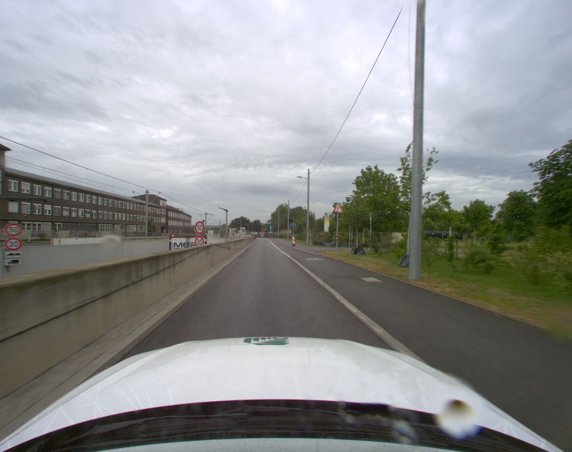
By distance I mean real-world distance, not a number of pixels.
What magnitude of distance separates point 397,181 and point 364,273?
573cm

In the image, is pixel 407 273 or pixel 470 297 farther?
pixel 407 273

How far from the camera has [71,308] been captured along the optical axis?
2.98 m

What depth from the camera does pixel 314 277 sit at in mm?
9409

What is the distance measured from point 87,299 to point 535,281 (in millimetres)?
11726

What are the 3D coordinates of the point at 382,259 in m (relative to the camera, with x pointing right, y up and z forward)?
(5.53, -1.92, 16.49)

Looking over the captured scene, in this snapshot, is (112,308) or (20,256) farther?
(20,256)

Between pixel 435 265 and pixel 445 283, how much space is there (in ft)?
21.2

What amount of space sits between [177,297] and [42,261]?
41.3ft

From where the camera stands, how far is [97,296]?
11.5 feet

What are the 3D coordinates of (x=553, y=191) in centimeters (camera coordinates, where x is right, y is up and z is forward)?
(2992, 377, 3386)

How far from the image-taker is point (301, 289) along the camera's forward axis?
7.62m

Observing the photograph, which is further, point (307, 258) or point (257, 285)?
point (307, 258)

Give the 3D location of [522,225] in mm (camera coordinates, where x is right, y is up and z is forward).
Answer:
(55475, 155, 70226)

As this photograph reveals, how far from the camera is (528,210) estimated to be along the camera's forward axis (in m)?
71.0

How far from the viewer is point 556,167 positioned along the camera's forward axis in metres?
34.6

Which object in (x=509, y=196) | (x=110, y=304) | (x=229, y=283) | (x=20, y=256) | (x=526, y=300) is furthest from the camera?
(x=509, y=196)

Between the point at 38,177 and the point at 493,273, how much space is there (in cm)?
7689

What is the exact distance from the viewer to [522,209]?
71.5m

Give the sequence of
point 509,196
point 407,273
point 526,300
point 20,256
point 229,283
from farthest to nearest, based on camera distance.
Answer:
point 509,196
point 20,256
point 407,273
point 229,283
point 526,300

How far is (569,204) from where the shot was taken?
32302mm

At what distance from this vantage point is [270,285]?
8.15 m

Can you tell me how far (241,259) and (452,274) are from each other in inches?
424
